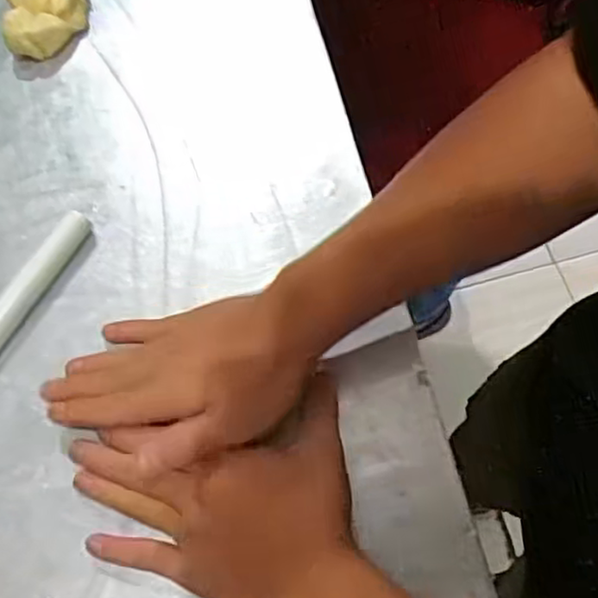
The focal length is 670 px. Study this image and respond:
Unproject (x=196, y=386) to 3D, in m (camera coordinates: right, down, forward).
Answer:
(-0.056, 0.047, 0.366)

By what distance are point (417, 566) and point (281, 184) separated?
262 mm

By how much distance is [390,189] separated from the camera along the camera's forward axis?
0.350m

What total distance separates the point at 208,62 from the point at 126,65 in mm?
64

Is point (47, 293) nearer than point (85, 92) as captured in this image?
Yes

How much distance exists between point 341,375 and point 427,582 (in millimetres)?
126

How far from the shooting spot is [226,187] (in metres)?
0.477

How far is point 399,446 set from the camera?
40.4 centimetres

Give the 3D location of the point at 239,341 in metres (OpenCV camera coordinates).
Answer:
(-0.032, 0.023, 0.364)

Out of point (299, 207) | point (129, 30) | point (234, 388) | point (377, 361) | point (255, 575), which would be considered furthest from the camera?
point (129, 30)

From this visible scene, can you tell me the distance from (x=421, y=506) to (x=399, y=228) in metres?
0.167

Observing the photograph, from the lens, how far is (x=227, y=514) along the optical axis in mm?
341

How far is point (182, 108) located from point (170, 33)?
7.5 centimetres

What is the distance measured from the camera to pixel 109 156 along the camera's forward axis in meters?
0.485

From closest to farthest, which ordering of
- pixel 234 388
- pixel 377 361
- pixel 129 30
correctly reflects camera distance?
pixel 234 388 → pixel 377 361 → pixel 129 30

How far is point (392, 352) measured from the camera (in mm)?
421

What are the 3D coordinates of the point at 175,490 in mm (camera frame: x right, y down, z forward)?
(-67, 103, 365)

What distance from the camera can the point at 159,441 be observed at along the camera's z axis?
0.347 m

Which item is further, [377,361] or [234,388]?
[377,361]

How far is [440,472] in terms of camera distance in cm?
39.8

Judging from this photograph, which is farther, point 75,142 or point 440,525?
point 75,142

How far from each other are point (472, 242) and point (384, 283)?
49 millimetres

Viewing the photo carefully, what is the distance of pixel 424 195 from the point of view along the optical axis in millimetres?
330
